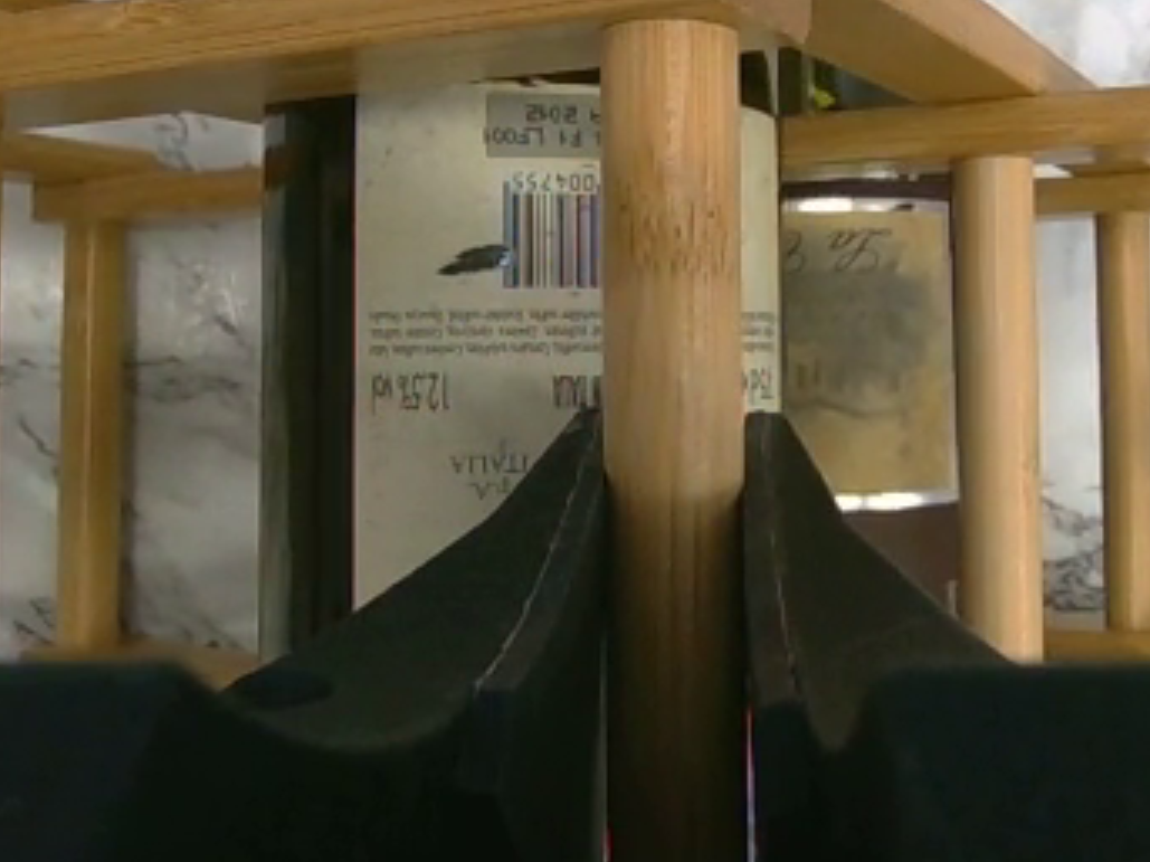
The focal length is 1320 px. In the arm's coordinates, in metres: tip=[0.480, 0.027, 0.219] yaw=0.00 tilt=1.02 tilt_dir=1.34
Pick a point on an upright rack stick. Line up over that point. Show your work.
Upright rack stick: pixel (672, 226)
Spot straight below the gripper: (447, 423)
Offset right in the image ≈ -0.010 m (measured in the arm's xy plane; from this camera angle, the point appears right of the landing spot)
Offset up in the image ≈ 0.021 m
Image right, in the arm's axes = (cos(yaw), sin(yaw)) = (cos(0.00), sin(0.00)) = (1.000, 0.000)
Image up, in the arm's axes = (-sin(yaw), cos(yaw)) = (0.000, 1.000)
Move = offset right × image right + offset up × image up = -0.010 × (1.000, 0.000) + 0.021 × (0.000, 1.000) = (-0.010, 0.021) m
Goal = tip + move = (0.480, 0.027) + (-0.010, 0.021) = (0.470, 0.048) m
Length of the move = √((-0.010)² + 0.021²) = 0.023 m
Lined up before moving (within 0.02 m)? 0.023 ≥ 0.02, so no
